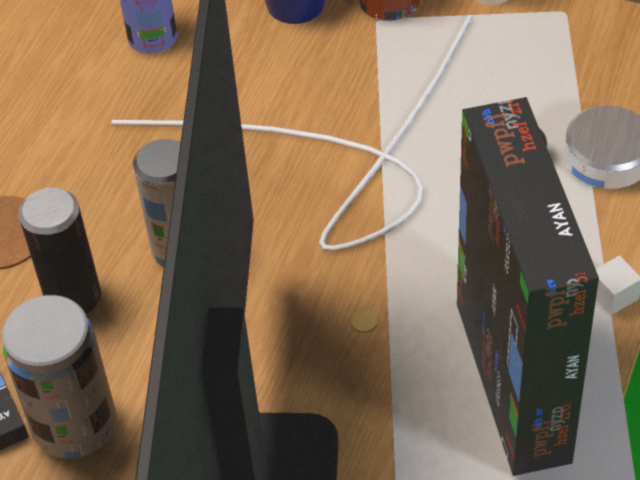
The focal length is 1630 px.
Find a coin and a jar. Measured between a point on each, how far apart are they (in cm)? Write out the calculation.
Coin: pixel (364, 321), depth: about 149.5 cm
Jar: pixel (59, 376), depth: about 132.1 cm
Offset in the image plane: about 25.4 cm
Depth offset = 149.5 - 132.1 = 17.4 cm
Total distance = sqrt(offset in the image plane^2 + depth offset^2) = sqrt(25.4^2 + 17.4^2) = 30.8 cm
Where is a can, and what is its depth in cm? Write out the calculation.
Location: (60, 246)
Edges: (32, 260), (88, 245)
Size in pixels = sqrt((88 - 32)^2 + (260 - 245)^2) = 58 px
Physical size: about 5.1 cm
Distance from the camera = focal length * physical size / size in pixels = 1630 * 5.1 / 58 = 143.3 cm
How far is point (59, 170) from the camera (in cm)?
162.9
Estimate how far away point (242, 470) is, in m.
1.24
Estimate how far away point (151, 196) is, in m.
1.46
